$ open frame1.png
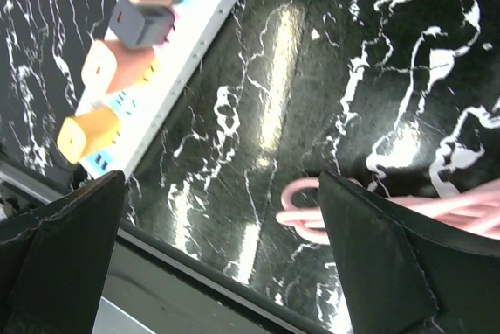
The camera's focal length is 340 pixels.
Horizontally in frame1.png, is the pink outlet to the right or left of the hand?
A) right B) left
B
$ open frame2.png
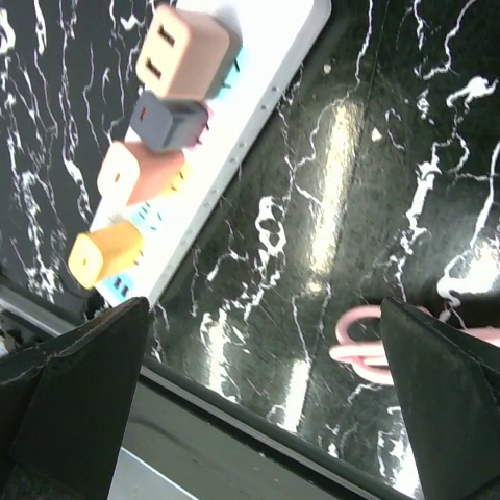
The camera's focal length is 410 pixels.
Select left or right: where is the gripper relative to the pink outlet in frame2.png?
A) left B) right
B
